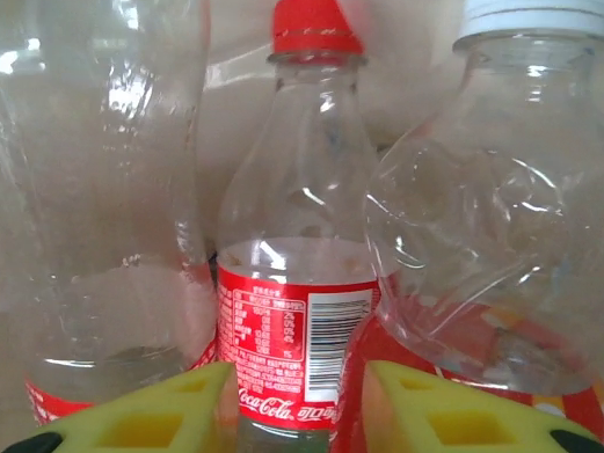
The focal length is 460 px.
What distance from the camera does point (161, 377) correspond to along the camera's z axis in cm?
13.5

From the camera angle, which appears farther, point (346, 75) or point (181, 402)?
point (346, 75)

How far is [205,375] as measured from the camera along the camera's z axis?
0.271 ft

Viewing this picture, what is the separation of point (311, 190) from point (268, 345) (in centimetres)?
4.7

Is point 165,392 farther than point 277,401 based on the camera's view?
No

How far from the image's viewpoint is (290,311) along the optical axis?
0.131 meters

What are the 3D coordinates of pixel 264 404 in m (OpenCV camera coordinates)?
(-0.011, 0.054, 0.138)

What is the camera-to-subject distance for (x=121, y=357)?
0.132 meters

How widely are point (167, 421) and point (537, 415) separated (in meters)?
0.056

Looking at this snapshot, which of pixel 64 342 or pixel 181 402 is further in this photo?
pixel 64 342

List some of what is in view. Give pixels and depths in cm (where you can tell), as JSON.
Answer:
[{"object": "taller clear bottle", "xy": [96, 143]}, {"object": "red-capped bottle", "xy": [293, 270], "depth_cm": 13.1}]

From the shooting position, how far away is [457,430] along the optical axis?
72 millimetres

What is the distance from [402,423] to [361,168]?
86mm

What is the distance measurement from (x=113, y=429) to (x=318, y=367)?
0.074 m

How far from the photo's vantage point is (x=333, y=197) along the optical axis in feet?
0.440

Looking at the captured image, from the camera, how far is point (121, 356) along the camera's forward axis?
0.132 m

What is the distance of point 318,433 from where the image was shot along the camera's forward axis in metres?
0.138

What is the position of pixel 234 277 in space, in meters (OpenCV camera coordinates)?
(-0.020, 0.015, 0.137)
